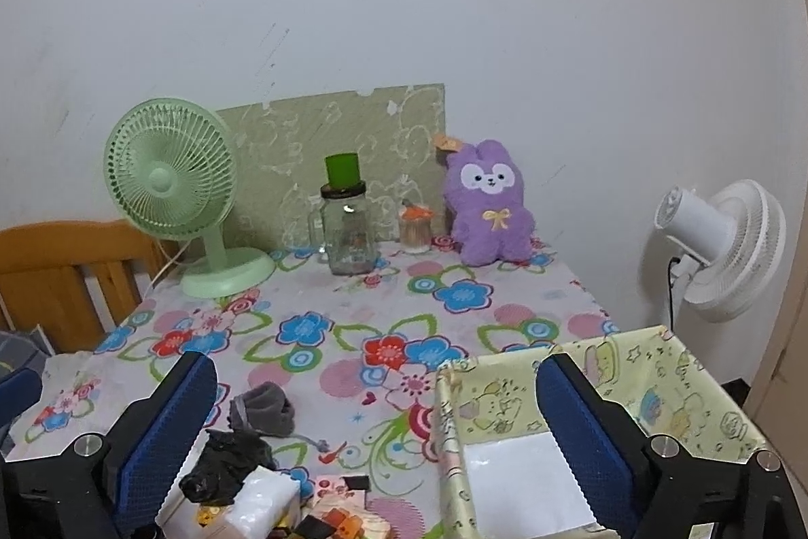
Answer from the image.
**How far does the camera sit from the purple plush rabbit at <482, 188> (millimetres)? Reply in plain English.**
The purple plush rabbit at <482, 188> sits 661 mm from the camera.

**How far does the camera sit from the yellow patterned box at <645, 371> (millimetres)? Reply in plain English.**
The yellow patterned box at <645, 371> sits 286 mm from the camera.

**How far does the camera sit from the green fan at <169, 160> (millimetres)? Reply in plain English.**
The green fan at <169, 160> sits 525 mm from the camera.

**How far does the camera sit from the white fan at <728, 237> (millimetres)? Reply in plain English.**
The white fan at <728, 237> sits 577 mm from the camera.

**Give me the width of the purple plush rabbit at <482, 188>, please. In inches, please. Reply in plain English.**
The purple plush rabbit at <482, 188> has a width of 5 in.

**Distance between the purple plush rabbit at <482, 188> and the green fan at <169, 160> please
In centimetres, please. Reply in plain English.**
The segment joining the purple plush rabbit at <482, 188> and the green fan at <169, 160> has a length of 48 cm.

